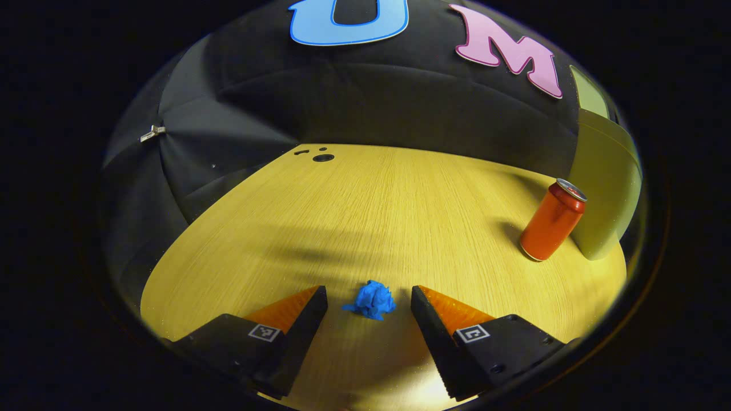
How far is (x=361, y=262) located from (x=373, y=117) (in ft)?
1.35

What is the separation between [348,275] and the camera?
6.62 inches

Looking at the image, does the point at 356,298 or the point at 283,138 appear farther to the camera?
the point at 283,138

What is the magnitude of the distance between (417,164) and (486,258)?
298 millimetres

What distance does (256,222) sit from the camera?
228mm

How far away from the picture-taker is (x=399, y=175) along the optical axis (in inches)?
13.98

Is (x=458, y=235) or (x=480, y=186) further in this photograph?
(x=480, y=186)

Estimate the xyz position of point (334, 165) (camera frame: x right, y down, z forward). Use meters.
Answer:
(-0.070, -0.118, 0.390)

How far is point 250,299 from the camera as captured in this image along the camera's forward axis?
0.431 feet

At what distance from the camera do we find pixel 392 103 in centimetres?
37.3

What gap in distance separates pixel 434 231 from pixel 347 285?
0.14 meters

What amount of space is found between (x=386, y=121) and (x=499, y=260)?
1.417 ft

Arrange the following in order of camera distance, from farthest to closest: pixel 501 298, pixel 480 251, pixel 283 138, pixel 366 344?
pixel 283 138 > pixel 480 251 > pixel 501 298 > pixel 366 344

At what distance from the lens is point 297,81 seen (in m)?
0.33

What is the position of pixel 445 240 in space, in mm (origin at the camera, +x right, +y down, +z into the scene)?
(99, 40, 211)

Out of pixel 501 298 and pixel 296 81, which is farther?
pixel 296 81

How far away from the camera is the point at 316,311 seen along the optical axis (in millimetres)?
115

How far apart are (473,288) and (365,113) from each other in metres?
0.47

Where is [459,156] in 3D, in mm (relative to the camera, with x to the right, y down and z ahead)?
(287, -198, 489)

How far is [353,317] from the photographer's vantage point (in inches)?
5.17

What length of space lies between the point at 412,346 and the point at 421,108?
500 mm

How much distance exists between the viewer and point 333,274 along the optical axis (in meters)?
0.17

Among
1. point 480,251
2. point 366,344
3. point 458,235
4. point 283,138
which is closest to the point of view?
point 366,344
